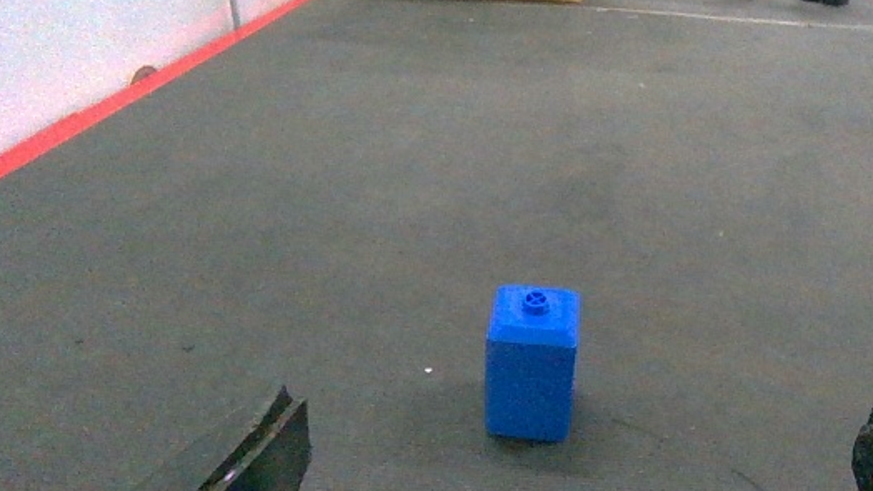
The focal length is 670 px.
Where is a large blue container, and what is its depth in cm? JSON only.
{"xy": [533, 333], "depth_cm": 32.8}
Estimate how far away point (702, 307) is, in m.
0.470
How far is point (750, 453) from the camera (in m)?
0.356
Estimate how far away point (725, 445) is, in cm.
36.0
